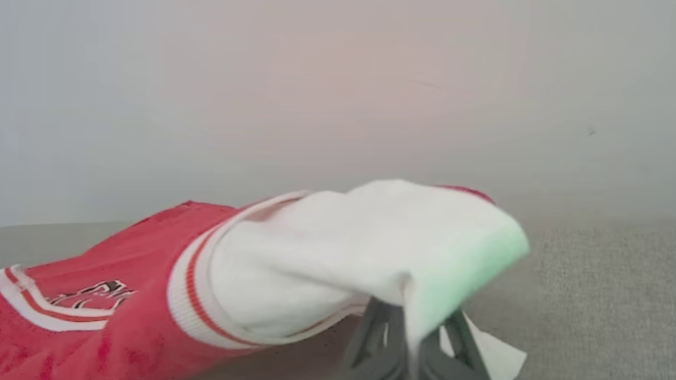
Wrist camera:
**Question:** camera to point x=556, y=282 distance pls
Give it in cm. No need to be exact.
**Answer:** Around 27 centimeters.

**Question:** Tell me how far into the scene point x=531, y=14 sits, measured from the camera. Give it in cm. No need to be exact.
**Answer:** Point x=531, y=14 sits about 40 centimeters away.

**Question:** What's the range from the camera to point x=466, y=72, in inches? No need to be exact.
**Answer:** Its depth is about 18 inches.

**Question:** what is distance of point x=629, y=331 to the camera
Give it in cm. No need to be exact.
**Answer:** It's 24 centimeters away.

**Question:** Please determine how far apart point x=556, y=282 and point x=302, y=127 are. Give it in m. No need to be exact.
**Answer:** The distance is about 0.34 meters.

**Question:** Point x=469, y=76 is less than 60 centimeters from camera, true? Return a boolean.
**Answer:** true

